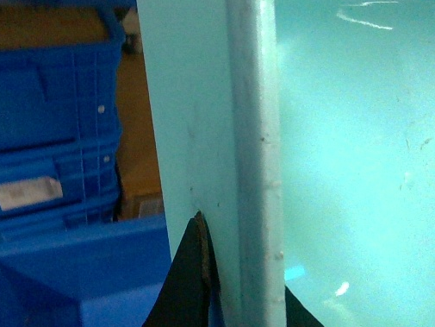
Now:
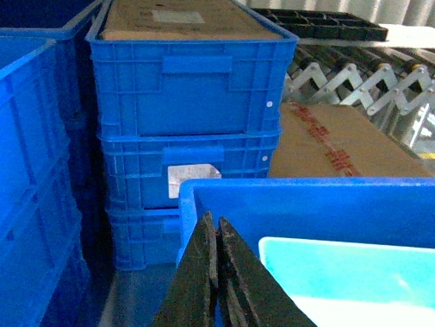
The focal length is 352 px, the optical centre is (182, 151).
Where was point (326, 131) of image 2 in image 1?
hidden
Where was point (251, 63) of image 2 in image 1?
[67, 70]
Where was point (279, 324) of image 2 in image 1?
on the gripper
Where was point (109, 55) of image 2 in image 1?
out of view
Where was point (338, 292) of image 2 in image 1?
hidden
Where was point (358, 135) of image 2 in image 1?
hidden
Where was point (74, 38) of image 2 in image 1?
out of view
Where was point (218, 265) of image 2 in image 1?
on the gripper
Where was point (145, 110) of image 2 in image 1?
out of view
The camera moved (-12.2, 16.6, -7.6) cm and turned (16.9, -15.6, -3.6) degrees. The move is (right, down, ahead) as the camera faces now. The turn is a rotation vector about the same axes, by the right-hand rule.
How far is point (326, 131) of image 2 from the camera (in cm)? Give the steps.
In image 1: hidden, so can't triangulate
Estimated depth ≈ 91.9 cm
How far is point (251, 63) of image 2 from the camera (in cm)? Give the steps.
In image 1: (67, 70)
Lens distortion: small
With the camera's turn undone = (67, 70) rotated by (-16.9, 15.6, 3.6) degrees = (170, 173)
Parallax in y = 173 - 63 = 110 px
Pixels from centre = 173 - 151 = 22 px
Depth = (focal length * move down - pixels from centre * move ahead) / parallax = (352 * 16.6 - 22 * (-7.6)) / 110 = (5843.2 - (-167.2)) / 110 = 6010.4 / 110 = 54.6 cm
